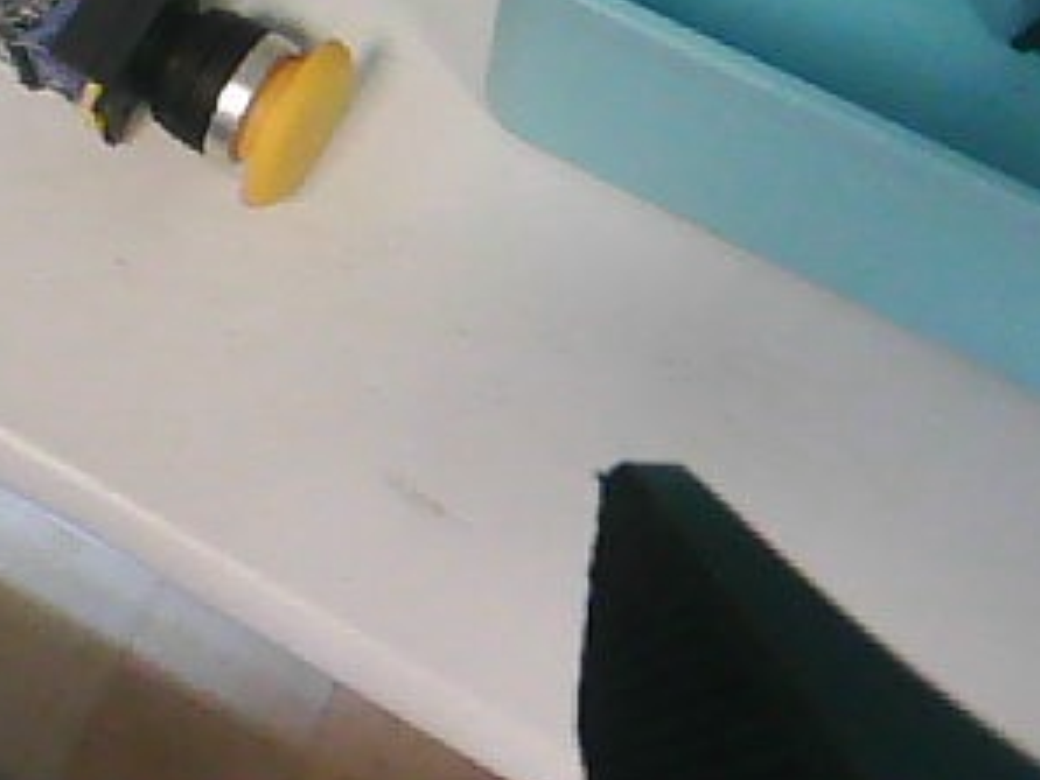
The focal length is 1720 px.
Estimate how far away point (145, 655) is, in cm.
114.4
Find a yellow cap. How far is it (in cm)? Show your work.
Position in the image: (302, 99)
Endpoints: (246, 202), (333, 42)
Apparent size = sqrt((333 - 246)^2 + (202 - 42)^2) = 182 px
Real size ≈ 3.6 cm
Depth = focal length * real size / apparent size = 1720 * 3.6 / 182 = 34.0 cm
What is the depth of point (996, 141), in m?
0.367
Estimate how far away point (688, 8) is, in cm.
37.5
